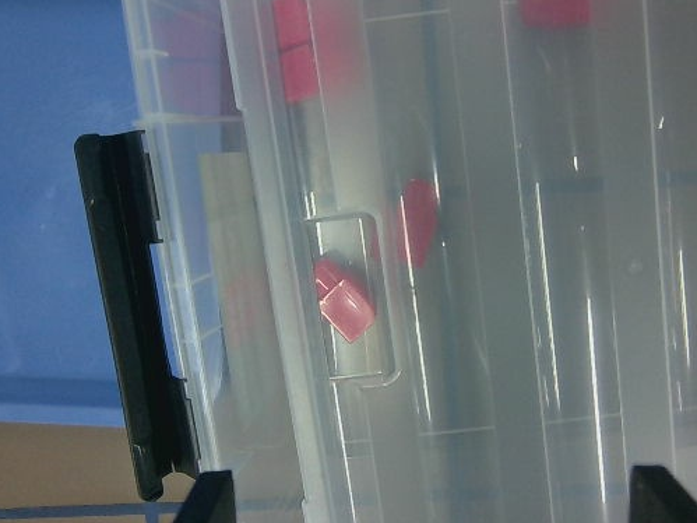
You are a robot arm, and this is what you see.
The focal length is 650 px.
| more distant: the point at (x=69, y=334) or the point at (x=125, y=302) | The point at (x=69, y=334) |
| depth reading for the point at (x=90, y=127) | 467mm |
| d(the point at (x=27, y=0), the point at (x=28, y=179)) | 123mm |
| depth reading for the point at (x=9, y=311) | 496mm |
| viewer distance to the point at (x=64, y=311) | 492mm |
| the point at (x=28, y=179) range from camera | 477mm |
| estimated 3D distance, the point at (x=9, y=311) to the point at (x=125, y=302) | 240mm |
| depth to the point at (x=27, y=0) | 453mm |
